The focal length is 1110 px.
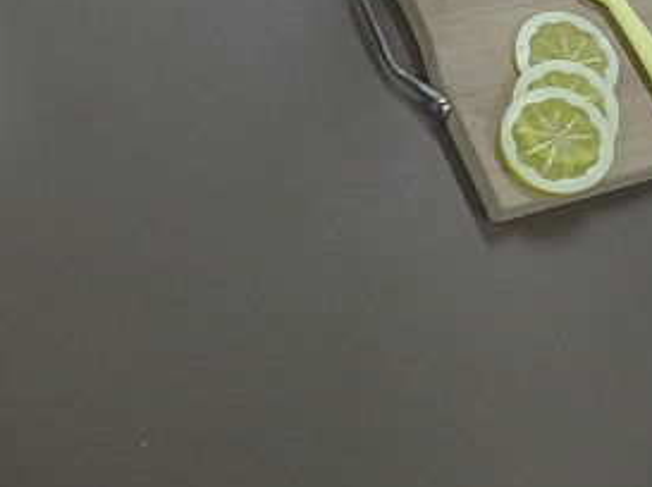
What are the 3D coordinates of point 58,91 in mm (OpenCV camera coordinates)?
(-121, -70, 531)

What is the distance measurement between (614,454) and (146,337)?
213 mm

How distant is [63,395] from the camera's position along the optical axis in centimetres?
47.1

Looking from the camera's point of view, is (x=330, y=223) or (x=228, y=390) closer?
(x=228, y=390)

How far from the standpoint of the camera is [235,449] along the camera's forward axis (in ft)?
1.55

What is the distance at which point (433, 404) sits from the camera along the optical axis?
493mm

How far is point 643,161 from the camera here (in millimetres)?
549

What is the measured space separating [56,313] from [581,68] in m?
0.28

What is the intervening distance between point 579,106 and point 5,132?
0.879 feet

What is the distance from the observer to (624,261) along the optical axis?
0.54 metres

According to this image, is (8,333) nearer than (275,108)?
Yes

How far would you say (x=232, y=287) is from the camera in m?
0.50

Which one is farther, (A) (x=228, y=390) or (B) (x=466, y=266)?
(B) (x=466, y=266)

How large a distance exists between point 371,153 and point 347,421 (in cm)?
13.5

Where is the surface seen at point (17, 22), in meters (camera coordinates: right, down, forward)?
(-0.142, -0.104, 0.543)

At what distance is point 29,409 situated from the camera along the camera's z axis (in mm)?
466

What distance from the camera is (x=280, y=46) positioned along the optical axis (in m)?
0.56

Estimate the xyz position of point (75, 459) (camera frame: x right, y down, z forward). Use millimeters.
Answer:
(-97, 85, 460)

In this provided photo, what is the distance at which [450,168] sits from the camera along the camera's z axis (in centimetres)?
54.7

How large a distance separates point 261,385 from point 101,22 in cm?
19.6

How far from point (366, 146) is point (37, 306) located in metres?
0.17
